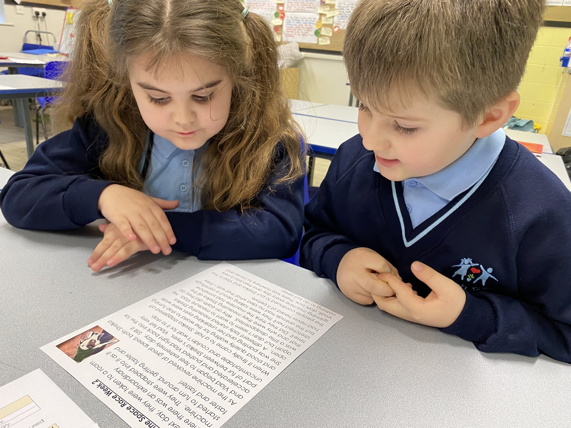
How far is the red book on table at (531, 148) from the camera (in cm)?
173.8
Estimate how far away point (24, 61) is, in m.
3.033
